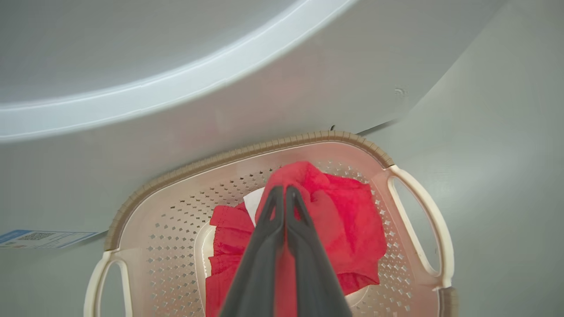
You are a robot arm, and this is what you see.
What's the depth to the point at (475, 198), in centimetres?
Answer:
33.3 centimetres
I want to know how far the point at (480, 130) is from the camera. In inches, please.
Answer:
15.1 inches
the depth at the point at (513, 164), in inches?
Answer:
14.3 inches
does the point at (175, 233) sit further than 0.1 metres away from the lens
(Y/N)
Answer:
Y
